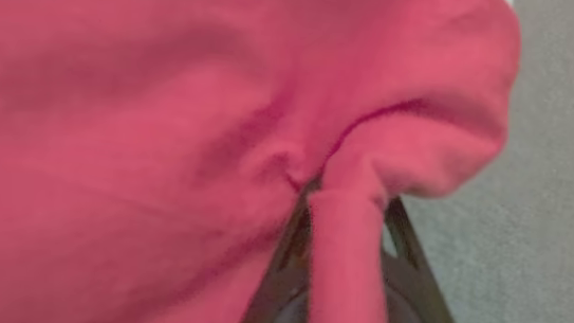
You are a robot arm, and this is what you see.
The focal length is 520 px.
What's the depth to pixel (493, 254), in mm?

roughly 187 mm

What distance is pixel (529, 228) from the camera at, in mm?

roughly 202 mm

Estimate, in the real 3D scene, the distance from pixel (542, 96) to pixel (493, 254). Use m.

roughly 0.094 m

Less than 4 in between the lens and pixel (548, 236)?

no

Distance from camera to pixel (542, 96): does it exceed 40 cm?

no

